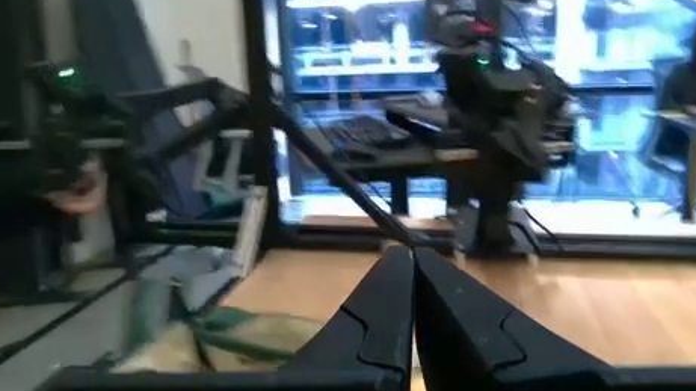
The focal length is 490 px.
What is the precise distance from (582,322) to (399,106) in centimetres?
109.2

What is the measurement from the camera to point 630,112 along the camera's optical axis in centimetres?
320.5

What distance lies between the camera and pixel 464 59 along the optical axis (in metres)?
0.597

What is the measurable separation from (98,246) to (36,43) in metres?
1.347

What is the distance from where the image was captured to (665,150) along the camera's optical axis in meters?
2.660

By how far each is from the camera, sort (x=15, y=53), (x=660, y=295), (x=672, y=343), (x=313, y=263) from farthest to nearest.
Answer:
(x=15, y=53)
(x=313, y=263)
(x=660, y=295)
(x=672, y=343)

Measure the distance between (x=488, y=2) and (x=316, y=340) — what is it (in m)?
1.305

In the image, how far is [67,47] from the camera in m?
2.742

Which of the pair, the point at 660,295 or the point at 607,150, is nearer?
the point at 660,295

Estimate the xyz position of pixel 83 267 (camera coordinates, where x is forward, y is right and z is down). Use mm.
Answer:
(3194, -1686, 461)

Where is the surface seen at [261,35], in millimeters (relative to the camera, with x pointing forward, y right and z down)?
(732, -129, -242)

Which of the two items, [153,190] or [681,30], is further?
[681,30]

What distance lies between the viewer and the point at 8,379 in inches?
82.07

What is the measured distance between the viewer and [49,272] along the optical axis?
9.618 ft

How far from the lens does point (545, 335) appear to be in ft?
0.211

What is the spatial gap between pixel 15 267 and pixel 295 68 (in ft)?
7.226

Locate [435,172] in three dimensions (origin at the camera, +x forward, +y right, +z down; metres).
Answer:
(1.203, 0.219, -0.057)

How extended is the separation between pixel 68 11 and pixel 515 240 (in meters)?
2.808

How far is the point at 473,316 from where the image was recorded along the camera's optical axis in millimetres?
71

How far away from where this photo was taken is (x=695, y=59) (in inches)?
90.48

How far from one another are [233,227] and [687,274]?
2.363 feet

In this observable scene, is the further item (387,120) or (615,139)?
(615,139)

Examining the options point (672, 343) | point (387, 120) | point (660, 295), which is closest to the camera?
point (672, 343)
